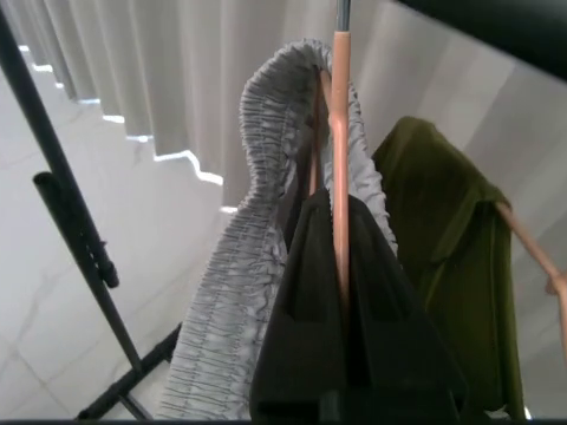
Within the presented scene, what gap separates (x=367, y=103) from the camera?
83.7 cm

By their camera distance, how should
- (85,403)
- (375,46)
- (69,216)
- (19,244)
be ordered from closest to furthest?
1. (69,216)
2. (375,46)
3. (85,403)
4. (19,244)

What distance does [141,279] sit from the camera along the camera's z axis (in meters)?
1.243

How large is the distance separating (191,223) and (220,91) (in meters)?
0.491

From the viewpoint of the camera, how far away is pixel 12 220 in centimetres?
131.5

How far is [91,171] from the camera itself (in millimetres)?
1496

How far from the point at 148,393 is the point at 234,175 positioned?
70.6 centimetres

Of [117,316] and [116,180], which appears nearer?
[117,316]

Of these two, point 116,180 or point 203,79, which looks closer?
point 203,79

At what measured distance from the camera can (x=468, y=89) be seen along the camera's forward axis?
68.8 centimetres

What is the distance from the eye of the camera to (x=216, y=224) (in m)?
1.417

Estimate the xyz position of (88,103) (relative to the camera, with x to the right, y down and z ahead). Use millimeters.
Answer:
(-872, -489, 1735)

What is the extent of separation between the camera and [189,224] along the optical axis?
1406 mm

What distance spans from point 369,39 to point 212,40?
49.5cm

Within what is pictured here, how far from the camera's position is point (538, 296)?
806 mm

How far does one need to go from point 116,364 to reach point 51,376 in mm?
160

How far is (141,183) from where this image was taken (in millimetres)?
1497

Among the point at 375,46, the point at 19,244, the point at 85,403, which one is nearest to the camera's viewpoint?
the point at 375,46

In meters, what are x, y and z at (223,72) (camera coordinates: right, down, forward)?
(-0.165, -0.389, 1.064)

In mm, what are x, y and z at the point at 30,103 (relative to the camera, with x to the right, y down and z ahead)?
(-271, -117, 418)

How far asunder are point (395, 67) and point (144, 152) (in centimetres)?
116.3

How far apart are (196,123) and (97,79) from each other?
514mm

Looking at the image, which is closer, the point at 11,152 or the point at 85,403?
the point at 85,403
